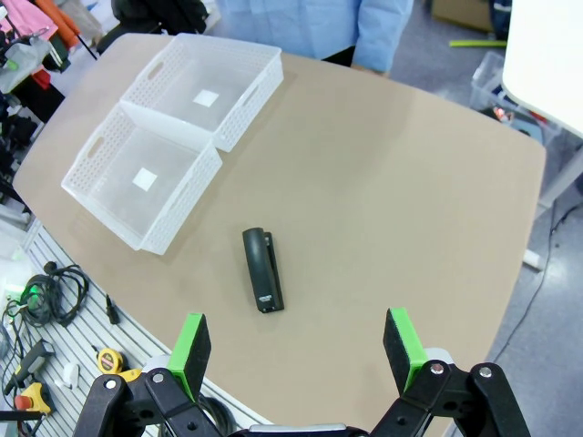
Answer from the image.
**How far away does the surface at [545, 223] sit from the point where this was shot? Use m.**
1.228

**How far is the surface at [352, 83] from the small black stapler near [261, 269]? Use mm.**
384

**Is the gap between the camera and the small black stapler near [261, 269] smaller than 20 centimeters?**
No

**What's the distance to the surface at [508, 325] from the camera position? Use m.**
1.130

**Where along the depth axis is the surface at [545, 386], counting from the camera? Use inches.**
38.8

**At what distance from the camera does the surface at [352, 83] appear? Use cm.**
57.5

